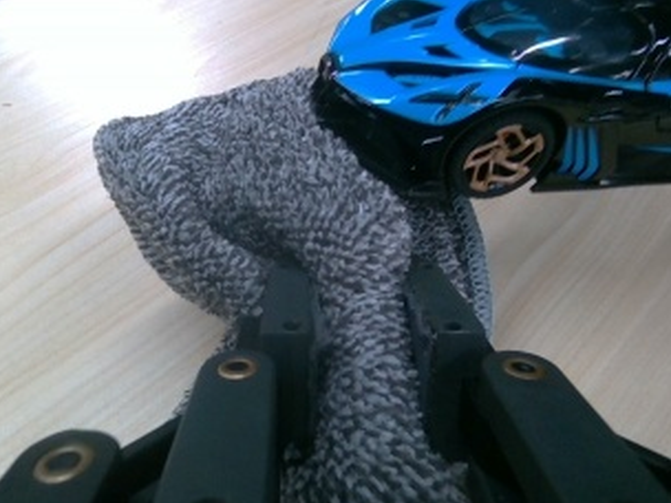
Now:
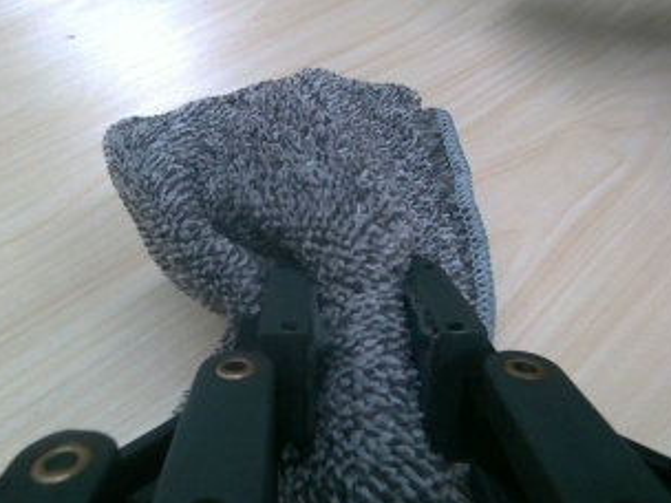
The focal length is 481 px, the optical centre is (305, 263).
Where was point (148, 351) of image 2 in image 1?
hidden
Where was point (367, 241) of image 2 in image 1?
moved
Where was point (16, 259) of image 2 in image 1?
out of view
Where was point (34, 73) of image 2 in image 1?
out of view
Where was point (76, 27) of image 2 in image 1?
[13, 94]
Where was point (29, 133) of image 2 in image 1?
out of view
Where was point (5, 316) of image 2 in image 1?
out of view
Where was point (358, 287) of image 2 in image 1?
moved
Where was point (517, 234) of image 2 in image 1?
hidden
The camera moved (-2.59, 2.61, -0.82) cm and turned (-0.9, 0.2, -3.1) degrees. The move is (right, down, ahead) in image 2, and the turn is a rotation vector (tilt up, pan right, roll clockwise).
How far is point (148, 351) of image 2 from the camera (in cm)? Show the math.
Same point in image 1: hidden, so can't triangulate
Estimated depth ≈ 16.5 cm
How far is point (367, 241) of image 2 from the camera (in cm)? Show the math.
Same point in image 1: it moved, so can't triangulate
Estimated depth ≈ 9.6 cm
